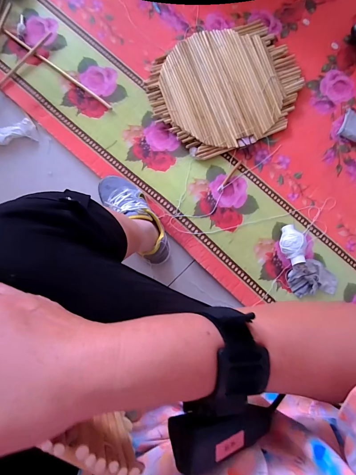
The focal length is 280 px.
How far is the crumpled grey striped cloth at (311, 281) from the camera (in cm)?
72.1
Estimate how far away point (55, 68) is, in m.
0.763
